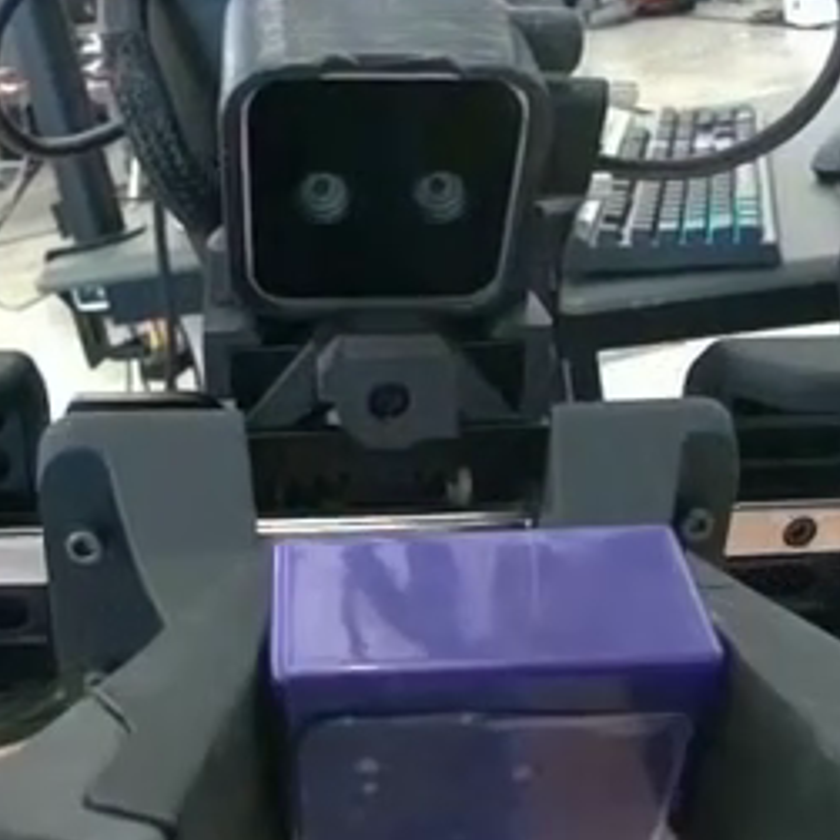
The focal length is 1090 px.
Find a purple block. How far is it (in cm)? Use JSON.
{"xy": [493, 667], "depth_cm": 7.6}
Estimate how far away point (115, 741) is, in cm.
6.7
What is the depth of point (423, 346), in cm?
17.4
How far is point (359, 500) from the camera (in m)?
0.173
